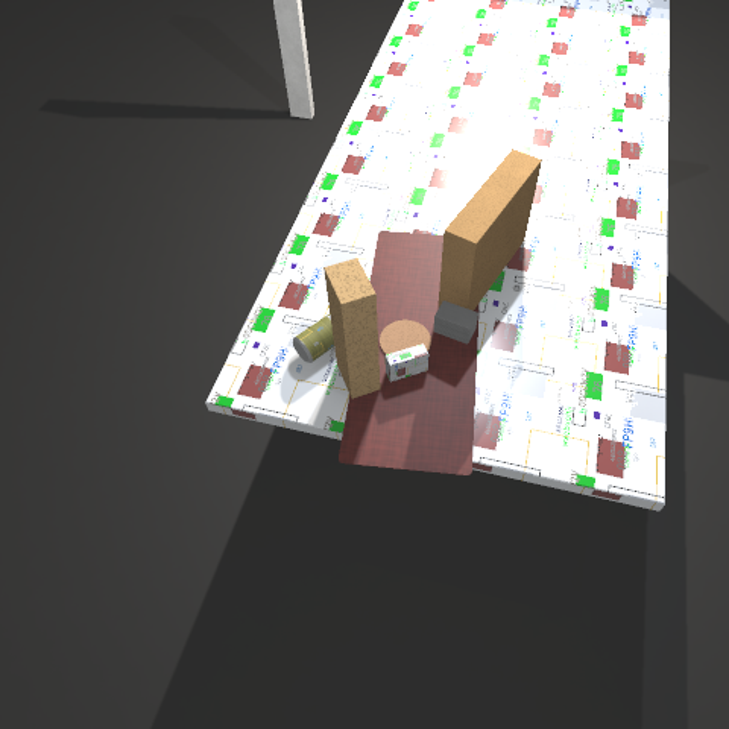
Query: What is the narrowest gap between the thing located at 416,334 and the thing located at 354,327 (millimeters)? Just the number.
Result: 33
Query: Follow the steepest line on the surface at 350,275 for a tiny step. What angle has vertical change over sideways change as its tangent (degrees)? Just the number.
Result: 0
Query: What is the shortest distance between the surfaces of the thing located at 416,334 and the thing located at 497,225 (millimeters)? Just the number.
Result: 53
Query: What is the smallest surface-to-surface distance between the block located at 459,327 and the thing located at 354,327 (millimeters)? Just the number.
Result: 135
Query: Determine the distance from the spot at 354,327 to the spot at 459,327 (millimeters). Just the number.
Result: 256
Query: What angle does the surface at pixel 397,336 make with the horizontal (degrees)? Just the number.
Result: 0
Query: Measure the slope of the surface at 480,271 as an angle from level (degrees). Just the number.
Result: 90
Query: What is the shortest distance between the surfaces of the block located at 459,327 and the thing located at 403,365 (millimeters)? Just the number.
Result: 67
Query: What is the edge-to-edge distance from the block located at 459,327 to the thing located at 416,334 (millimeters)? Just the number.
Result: 10
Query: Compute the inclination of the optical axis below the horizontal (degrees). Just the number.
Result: 55
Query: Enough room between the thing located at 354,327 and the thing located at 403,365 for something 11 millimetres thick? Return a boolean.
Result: true
